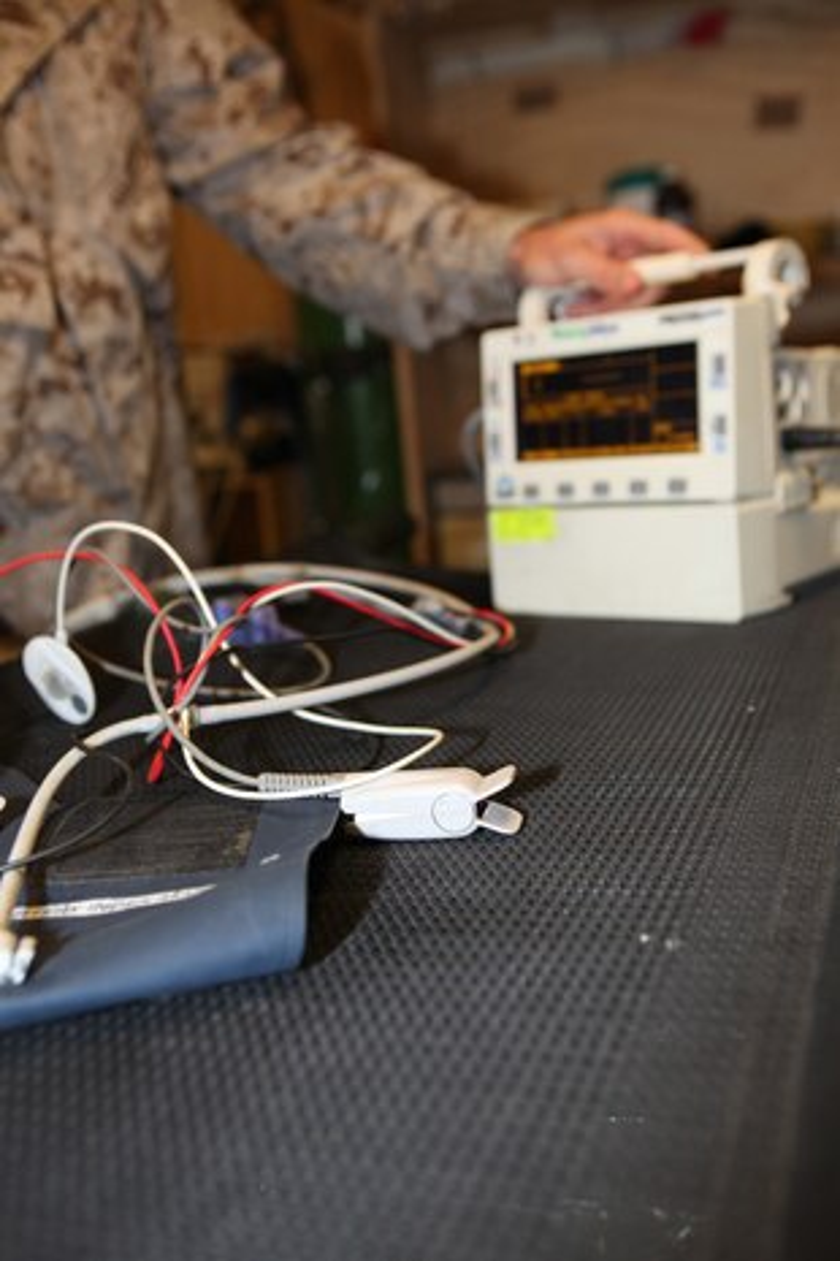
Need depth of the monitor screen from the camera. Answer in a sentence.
I'd say 0.946 m.

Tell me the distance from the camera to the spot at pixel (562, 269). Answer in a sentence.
Its depth is about 1.062 m.

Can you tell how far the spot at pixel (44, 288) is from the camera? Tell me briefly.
Maybe 1.043 m.

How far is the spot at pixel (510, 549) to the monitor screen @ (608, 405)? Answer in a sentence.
The distance is about 0.123 m.

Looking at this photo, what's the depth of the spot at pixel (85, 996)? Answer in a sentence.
It's 0.558 m away.

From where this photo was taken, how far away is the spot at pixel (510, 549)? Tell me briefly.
Maybe 1.004 m.

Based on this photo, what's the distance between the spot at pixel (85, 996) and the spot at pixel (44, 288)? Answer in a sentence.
I get 0.635 m.

